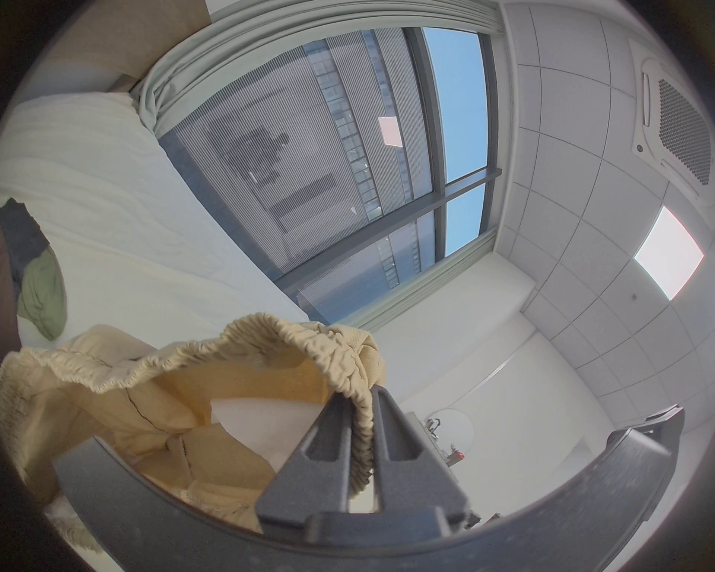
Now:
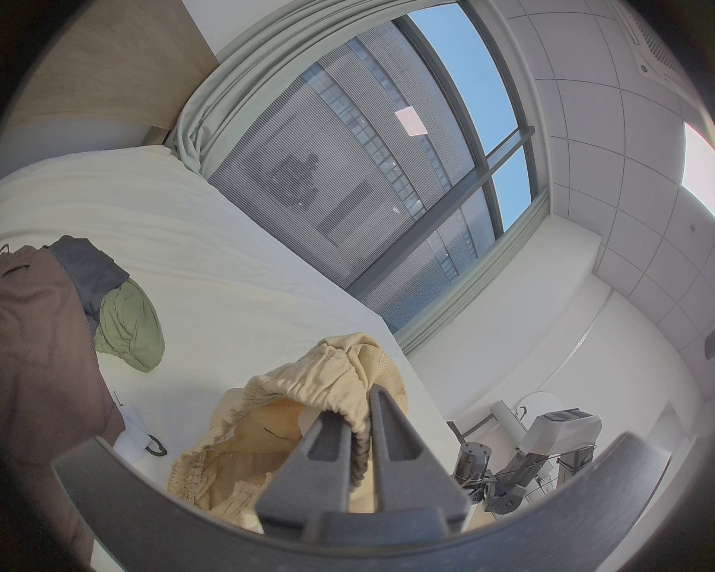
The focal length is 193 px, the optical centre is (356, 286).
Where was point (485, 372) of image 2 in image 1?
[400, 384]
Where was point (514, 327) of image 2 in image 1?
[434, 346]
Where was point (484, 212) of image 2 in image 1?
[431, 234]
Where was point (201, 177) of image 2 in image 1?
[153, 135]
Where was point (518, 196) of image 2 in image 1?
[466, 228]
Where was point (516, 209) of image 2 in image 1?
[462, 239]
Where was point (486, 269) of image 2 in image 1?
[419, 288]
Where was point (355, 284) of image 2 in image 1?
[290, 274]
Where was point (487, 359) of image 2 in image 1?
[405, 371]
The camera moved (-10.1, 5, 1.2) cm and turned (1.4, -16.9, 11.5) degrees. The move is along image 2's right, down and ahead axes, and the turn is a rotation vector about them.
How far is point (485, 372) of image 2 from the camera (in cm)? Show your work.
In image 1: (400, 384)
Lens distortion: too large to triangulate
Depth by eye: about 170.8 cm
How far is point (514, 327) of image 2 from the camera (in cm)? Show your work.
In image 1: (434, 346)
Lens distortion: too large to triangulate
Depth by eye: about 169.7 cm
